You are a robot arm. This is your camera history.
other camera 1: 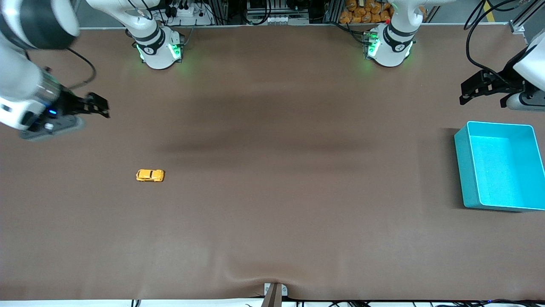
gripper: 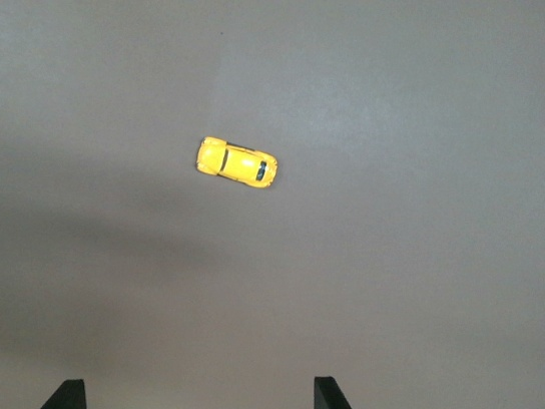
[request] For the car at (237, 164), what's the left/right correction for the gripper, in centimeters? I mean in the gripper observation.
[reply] The lateral shift required before the jaws line up with the car at (237, 164) is 2.8 centimeters to the right.
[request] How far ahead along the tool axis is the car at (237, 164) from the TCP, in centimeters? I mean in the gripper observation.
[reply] Depth-wise, along the approach, the car at (237, 164) lies in front of the fingers by 34.7 centimeters.
